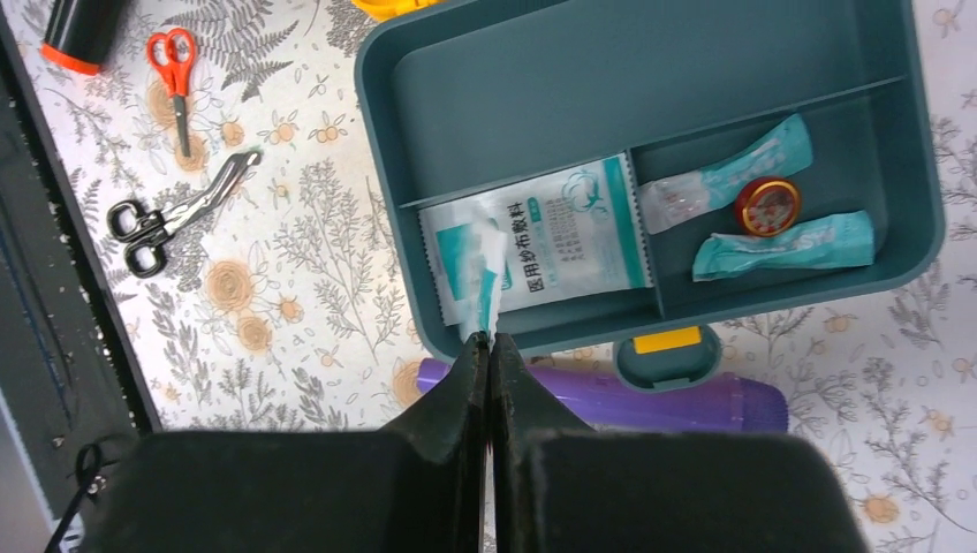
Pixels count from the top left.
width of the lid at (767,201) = 27 mm.
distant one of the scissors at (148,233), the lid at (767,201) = The scissors.
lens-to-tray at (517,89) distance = 232 mm.
